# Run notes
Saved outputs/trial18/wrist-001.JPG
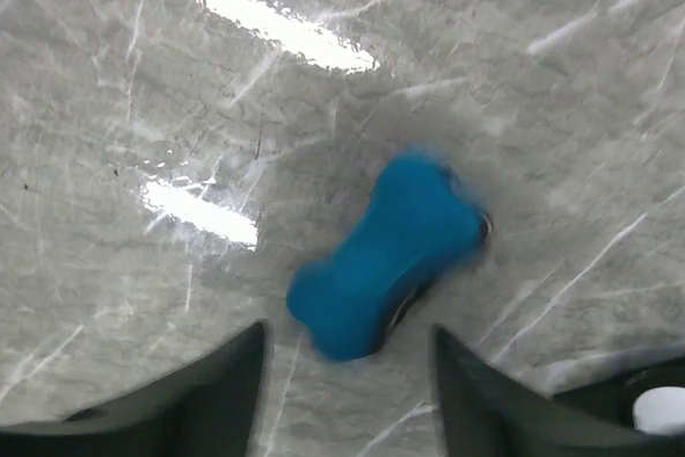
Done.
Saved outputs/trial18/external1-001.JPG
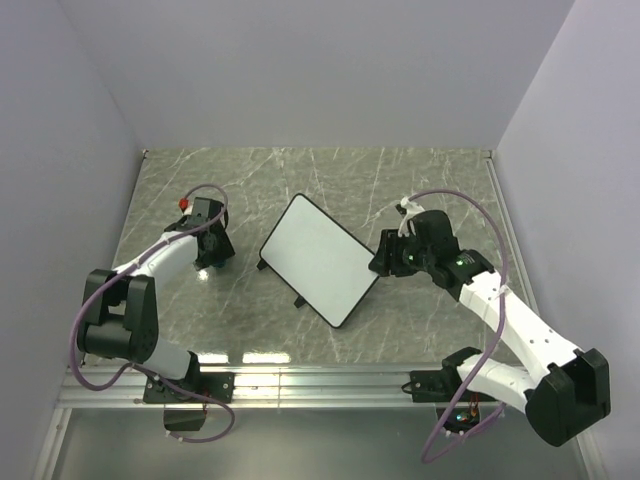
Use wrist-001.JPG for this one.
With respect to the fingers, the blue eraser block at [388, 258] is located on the right.
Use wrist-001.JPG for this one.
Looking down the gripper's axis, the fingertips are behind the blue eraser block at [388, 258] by 2.1cm.
